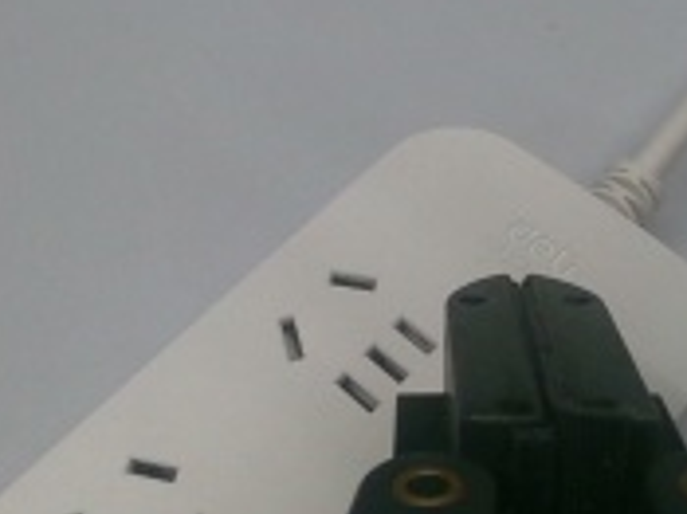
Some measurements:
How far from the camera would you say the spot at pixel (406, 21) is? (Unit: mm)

209

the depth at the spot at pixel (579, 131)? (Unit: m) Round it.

0.19

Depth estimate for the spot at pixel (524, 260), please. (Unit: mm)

137

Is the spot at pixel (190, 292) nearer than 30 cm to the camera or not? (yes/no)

Yes.

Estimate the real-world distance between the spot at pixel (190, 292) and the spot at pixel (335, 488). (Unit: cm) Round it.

7

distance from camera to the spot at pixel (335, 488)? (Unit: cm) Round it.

12

